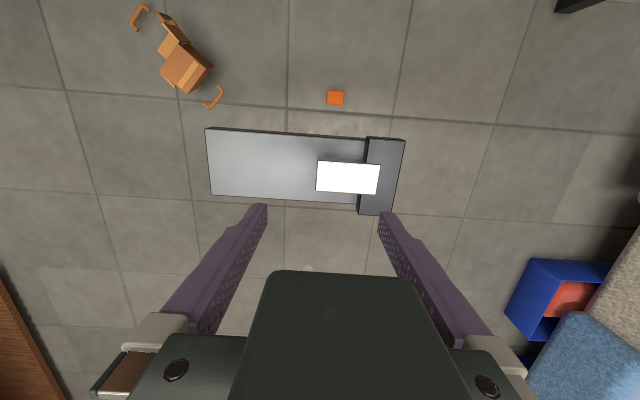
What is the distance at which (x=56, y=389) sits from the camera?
5.637 feet

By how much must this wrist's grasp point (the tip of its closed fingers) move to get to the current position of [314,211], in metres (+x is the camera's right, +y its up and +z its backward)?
(-0.033, -0.051, -1.107)

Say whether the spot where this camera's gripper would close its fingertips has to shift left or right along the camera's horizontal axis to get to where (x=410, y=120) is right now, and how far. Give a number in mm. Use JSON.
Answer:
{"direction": "right", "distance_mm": 430}

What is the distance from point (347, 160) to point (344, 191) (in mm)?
35

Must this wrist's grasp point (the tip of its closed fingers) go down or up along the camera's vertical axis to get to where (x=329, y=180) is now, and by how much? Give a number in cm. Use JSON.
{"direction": "up", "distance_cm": 3.4}

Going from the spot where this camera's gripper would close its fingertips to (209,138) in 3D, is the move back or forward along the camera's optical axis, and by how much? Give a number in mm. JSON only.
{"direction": "forward", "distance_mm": 91}

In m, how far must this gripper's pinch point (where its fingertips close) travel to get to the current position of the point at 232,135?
0.159

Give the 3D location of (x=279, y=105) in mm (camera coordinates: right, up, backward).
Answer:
(-188, 440, -1074)

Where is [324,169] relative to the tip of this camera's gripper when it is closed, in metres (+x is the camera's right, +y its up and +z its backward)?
(0.002, 0.046, -0.082)

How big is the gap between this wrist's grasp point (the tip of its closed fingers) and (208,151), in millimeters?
175

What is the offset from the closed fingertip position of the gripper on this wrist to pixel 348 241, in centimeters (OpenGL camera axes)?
(16.4, -22.9, -117.9)

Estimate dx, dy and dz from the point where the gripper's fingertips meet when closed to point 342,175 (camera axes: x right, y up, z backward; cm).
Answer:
(2.2, 4.0, -8.5)

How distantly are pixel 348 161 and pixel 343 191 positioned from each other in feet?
0.111

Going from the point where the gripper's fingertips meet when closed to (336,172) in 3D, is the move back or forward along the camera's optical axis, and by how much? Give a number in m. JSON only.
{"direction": "forward", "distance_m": 0.084}

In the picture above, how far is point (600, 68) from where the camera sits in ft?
3.374

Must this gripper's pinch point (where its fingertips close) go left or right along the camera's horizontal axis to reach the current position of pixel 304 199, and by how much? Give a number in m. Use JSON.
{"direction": "left", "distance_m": 0.022}

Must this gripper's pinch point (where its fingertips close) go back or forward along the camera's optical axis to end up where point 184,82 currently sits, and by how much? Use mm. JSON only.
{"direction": "forward", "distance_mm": 713}

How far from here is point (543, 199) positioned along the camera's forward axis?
1259 mm

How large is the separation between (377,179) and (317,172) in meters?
0.067

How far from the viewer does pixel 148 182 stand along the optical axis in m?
1.206
